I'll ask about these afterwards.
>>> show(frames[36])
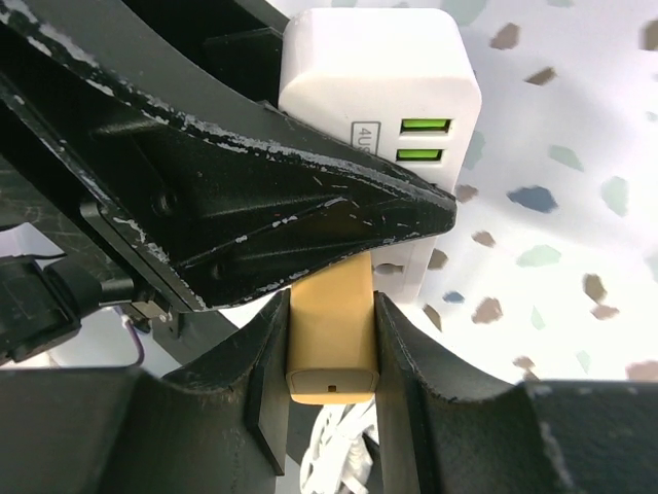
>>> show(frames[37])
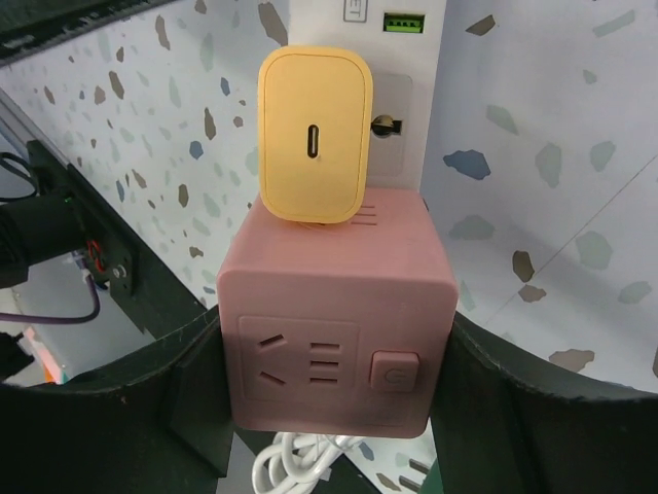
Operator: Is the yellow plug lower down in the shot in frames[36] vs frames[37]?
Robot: yes
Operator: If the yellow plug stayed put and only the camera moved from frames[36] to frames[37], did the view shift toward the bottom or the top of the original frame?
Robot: the bottom
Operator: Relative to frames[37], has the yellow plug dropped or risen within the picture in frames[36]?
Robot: dropped
